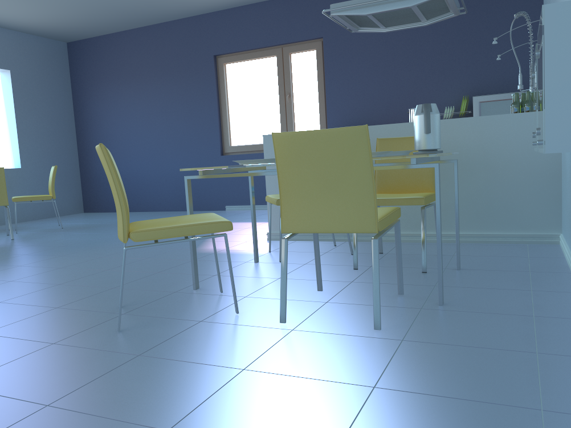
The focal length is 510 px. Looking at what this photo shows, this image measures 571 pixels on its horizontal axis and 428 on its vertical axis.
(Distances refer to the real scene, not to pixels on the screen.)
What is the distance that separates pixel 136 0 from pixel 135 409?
5463mm

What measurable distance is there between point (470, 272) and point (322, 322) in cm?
100

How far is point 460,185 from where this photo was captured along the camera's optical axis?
128 inches

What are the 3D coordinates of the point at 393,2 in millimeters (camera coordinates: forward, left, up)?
(3298, -706, 1382)

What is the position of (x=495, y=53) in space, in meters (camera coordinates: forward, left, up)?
(5.04, -2.10, 1.60)

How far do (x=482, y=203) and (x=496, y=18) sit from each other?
108 inches

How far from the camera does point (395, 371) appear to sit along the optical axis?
4.58 feet

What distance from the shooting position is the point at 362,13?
339 cm

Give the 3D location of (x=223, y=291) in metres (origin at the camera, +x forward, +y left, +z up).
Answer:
(2.40, 0.29, -0.37)

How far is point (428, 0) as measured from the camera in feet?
10.6

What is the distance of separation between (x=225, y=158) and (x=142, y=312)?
450 centimetres

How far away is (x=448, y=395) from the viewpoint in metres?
1.25

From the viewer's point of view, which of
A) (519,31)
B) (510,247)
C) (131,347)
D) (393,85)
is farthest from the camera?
(393,85)

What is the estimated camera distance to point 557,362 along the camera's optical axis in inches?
54.8

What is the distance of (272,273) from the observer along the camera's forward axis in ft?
8.93

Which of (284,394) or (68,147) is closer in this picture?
(284,394)

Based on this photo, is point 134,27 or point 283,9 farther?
point 134,27

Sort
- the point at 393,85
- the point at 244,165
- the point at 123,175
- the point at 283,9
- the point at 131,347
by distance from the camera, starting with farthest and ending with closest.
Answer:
the point at 123,175 → the point at 283,9 → the point at 393,85 → the point at 244,165 → the point at 131,347

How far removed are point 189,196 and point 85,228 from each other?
3.54 m

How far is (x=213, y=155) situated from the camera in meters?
6.56

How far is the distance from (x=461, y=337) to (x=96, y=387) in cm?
111

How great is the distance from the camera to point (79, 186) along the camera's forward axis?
756 cm

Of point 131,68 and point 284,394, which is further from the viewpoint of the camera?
point 131,68
